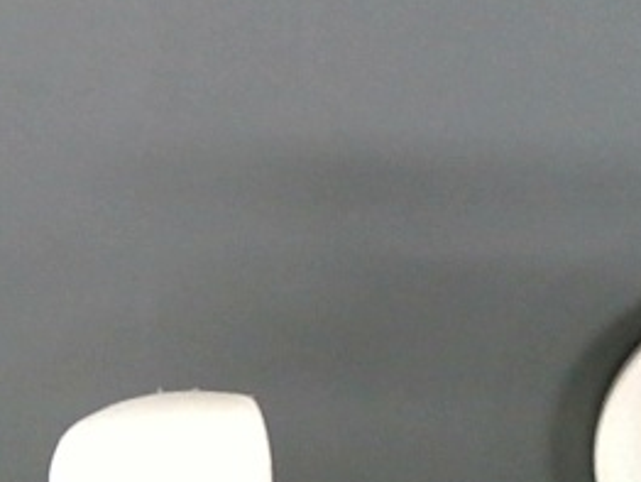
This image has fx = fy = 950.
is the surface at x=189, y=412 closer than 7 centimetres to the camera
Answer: No.
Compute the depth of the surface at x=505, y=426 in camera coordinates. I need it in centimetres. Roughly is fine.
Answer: 57 centimetres.
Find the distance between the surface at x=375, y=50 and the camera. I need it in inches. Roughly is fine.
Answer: 19 inches.
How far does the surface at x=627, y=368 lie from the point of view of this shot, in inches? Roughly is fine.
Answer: 21 inches.
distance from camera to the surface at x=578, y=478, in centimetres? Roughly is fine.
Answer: 59 centimetres.
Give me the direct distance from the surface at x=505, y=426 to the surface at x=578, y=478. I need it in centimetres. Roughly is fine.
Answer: 6 centimetres.
